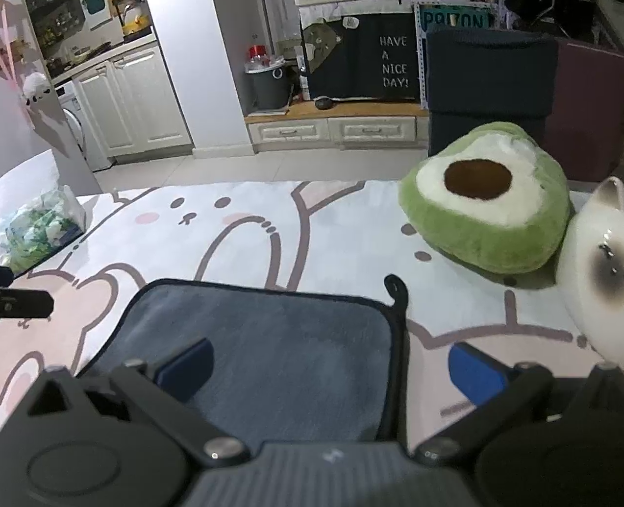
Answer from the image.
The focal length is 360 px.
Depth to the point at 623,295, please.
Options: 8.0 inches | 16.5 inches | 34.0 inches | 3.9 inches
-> 8.0 inches
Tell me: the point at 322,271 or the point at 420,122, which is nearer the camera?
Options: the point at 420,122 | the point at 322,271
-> the point at 322,271
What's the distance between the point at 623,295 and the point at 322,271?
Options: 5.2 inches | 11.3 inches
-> 11.3 inches
